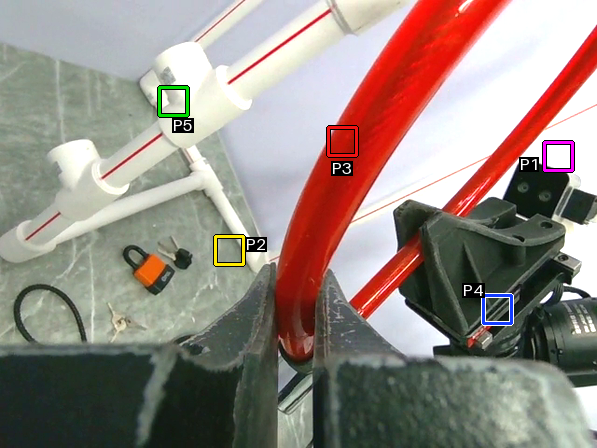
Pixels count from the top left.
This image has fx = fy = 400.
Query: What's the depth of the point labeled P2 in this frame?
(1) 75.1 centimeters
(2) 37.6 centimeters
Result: (1)
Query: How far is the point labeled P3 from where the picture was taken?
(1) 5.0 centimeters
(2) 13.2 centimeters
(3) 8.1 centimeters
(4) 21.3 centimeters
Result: (3)
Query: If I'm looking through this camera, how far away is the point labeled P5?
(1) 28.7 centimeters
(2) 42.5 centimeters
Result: (1)
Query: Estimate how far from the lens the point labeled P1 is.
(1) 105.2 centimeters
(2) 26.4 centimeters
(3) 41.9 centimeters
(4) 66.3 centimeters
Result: (4)
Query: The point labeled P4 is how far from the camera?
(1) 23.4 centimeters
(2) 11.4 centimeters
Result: (1)
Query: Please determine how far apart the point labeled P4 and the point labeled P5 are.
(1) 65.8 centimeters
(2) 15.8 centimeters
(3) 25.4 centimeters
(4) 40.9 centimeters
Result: (3)
